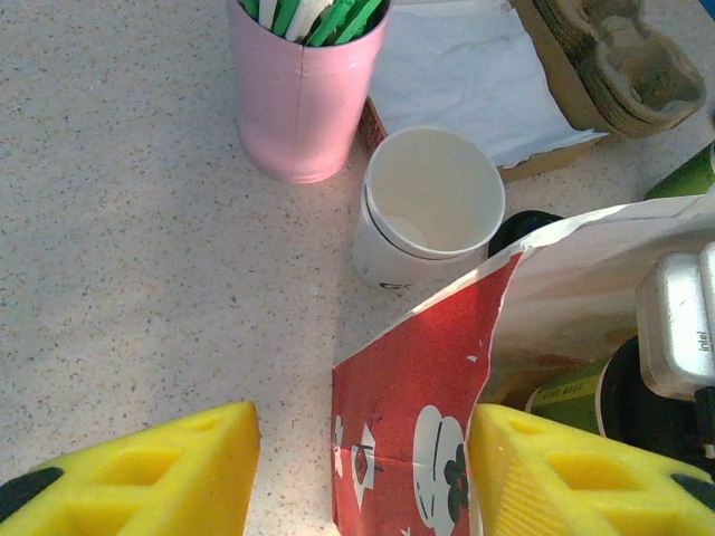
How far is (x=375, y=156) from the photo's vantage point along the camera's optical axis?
0.262m

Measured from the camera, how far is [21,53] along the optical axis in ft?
1.249

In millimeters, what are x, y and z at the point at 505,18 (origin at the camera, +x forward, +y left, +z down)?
(456, -157, -264)

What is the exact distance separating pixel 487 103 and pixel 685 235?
321 mm

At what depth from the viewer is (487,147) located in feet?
1.328

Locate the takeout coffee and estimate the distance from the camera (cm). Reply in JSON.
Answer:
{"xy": [430, 206], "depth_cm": 33.4}

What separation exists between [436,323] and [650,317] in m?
0.069

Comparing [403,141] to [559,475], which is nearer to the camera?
[559,475]

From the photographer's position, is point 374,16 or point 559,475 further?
point 374,16

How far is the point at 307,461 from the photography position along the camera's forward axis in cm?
31.6

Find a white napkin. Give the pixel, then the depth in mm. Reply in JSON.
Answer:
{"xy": [458, 67], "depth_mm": 428}

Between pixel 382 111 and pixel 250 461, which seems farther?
pixel 382 111

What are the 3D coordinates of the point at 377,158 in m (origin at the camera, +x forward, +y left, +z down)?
(0.265, -0.012, -0.067)

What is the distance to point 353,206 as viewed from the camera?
0.392 m

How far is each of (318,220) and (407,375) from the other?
0.840ft

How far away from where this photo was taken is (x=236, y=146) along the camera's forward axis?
0.389m

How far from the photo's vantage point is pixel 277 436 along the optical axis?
0.318 metres

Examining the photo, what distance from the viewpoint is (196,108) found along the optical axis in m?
0.395

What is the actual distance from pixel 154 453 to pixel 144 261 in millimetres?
305
